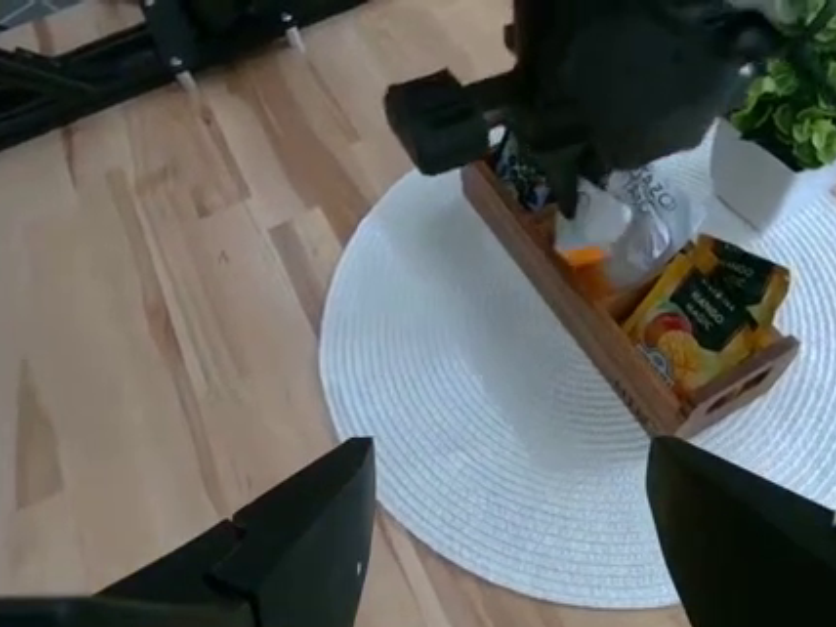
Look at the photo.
<question>Determine whether the potted plant at pixel (813, 98) is within 500 millimetres of the end-effector fingertips.</question>
<answer>Yes.</answer>
